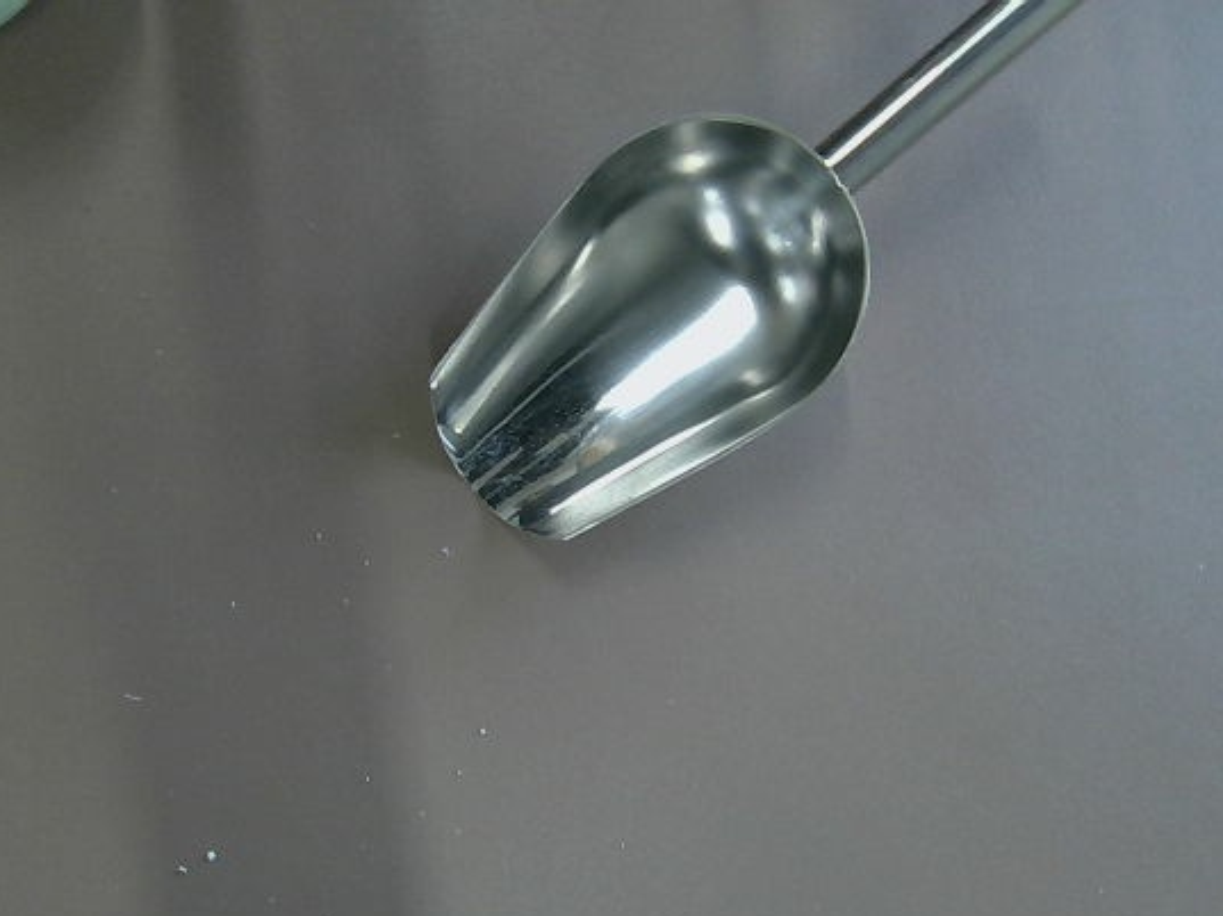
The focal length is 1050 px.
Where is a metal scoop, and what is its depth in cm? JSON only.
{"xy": [686, 297], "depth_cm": 33.6}
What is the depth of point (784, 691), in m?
0.360
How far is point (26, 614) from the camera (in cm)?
36.2
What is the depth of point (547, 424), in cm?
34.3
